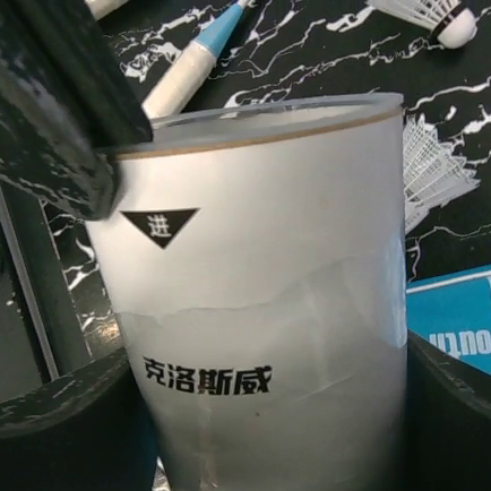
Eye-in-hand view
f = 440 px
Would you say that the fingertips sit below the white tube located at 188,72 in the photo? Yes
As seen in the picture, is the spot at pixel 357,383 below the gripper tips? Yes
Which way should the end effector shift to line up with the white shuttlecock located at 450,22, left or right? Right
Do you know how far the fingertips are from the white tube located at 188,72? About 27.2 cm
